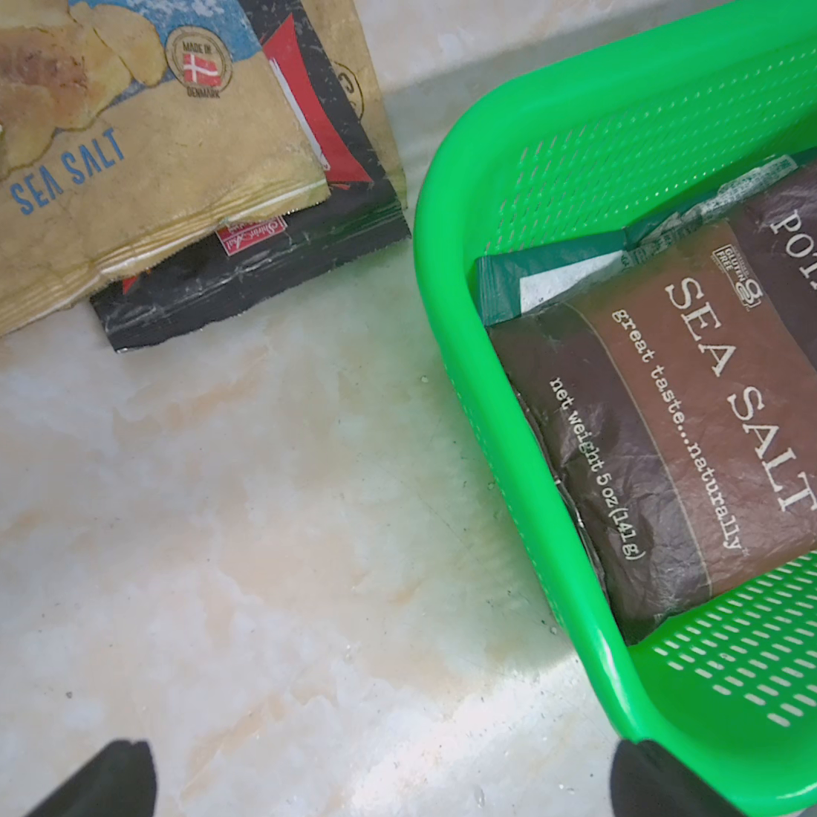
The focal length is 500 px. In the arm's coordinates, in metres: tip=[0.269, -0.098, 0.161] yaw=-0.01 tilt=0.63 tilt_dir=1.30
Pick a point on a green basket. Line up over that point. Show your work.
Green basket: at (778, 685)
Where the gripper would land: (310, 626)
Gap right in the image ≈ 0.189 m
Gap up in the image ≈ -0.018 m
Image right, in the arm's axes = (cos(yaw), sin(yaw)) = (cos(-0.01), sin(-0.01)) = (1.000, -0.010)
Image up, in the arm's axes = (-sin(yaw), cos(yaw)) = (0.010, 1.000)
Move = gap right * image right + gap up * image up = 0.189 * (1.000, -0.010) + (-0.018) * (0.010, 1.000) = (0.189, -0.020) m
Goal = tip + move = (0.269, -0.098) + (0.189, -0.020) = (0.458, -0.118) m
Length of the move = sqrt(0.189^2 + (-0.020)^2) = 0.190 m
Lined up already (within 0.02 m)? 0.190 >= 0.02, so no
